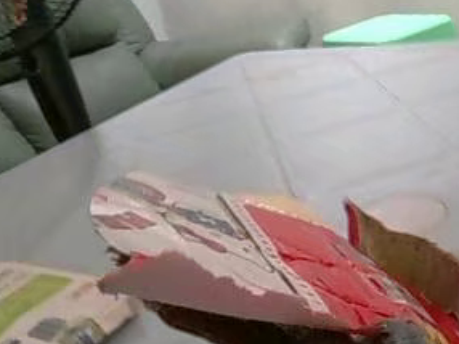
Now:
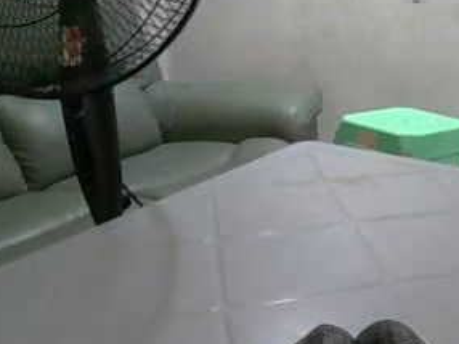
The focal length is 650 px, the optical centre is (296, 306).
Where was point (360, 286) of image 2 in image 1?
[249, 152]
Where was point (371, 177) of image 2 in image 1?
[294, 70]
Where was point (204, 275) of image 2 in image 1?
[120, 170]
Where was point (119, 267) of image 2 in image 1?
[52, 179]
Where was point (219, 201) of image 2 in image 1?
[149, 116]
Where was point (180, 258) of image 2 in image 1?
[104, 162]
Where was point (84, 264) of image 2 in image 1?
[24, 182]
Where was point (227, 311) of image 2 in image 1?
hidden
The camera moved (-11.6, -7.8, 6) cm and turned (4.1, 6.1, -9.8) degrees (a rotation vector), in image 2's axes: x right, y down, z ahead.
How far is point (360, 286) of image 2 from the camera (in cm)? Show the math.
Same point in image 1: (249, 152)
Lens distortion: small
Without the rotation = (249, 152) rotated by (-4.1, -6.1, 9.8) degrees = (203, 187)
Parallax in x = 203 - 360 = -157 px
Pixels from centre = 203 - 296 = -93 px
Depth = (focal length * move right - pixels from centre * move ahead) / parallax = (650 * (-11.6) - (-93) * 6) / (-157) = (-7540 - (-558)) / (-157) = -6982 / (-157) = 44.5 cm
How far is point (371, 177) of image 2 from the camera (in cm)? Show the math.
Same point in image 1: (294, 70)
Lens distortion: small
Without the rotation = (294, 70) rotated by (-4.1, -6.1, 9.8) degrees = (261, 118)
Parallax in x = 261 - 371 = -110 px
Pixels from centre = 261 - 296 = -35 px
Depth = (focal length * move right - pixels from centre * move ahead) / parallax = (650 * (-11.6) - (-35) * 6) / (-110) = (-7540 - (-210)) / (-110) = -7330 / (-110) = 66.6 cm
